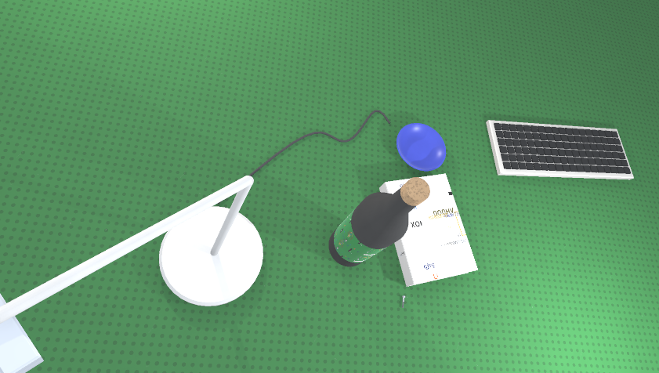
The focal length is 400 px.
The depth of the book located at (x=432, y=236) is 752 millimeters.
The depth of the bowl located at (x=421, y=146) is 852 millimeters.
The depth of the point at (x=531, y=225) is 850 millimeters.
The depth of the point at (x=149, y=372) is 602 millimeters.
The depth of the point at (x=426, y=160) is 843 millimeters.
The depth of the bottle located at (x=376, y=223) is 540 millimeters.
